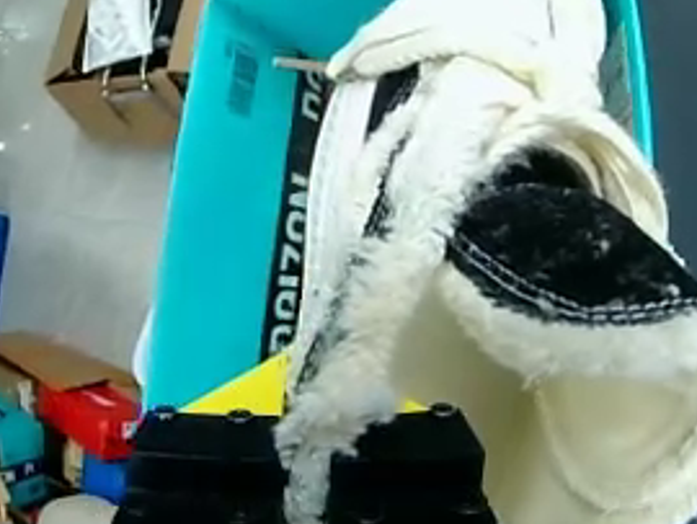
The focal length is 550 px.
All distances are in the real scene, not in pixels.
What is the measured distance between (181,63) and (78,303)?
90.3cm

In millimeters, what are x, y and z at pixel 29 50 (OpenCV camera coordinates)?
(-1307, -823, 1831)

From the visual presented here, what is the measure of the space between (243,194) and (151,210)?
125.3 centimetres

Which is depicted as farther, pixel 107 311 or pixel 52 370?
pixel 107 311

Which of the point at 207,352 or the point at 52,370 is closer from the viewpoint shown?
the point at 207,352

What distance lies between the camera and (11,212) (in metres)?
1.75

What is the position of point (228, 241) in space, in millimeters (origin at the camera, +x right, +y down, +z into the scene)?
(-66, -11, 295)

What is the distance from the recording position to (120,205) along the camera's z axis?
150.6 cm

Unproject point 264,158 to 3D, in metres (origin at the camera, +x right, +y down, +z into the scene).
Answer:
(-0.049, -0.060, 0.314)

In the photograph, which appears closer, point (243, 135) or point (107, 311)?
point (243, 135)

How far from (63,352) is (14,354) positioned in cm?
16.5

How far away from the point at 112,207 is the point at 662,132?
1518mm

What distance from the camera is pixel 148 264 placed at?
143.7 cm

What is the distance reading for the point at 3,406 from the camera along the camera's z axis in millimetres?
1174

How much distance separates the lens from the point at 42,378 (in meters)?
1.22

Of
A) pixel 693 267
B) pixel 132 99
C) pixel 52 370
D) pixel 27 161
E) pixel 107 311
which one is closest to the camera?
pixel 693 267

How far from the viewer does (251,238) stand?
0.31 m

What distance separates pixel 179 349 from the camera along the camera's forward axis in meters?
0.27

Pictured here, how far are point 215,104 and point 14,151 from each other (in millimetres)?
1961

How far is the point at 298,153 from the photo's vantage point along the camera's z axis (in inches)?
13.41

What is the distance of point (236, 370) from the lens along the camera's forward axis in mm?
309

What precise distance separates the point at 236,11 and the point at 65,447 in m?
1.28

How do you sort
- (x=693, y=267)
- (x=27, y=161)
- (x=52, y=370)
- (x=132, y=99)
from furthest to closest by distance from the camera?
1. (x=27, y=161)
2. (x=52, y=370)
3. (x=132, y=99)
4. (x=693, y=267)
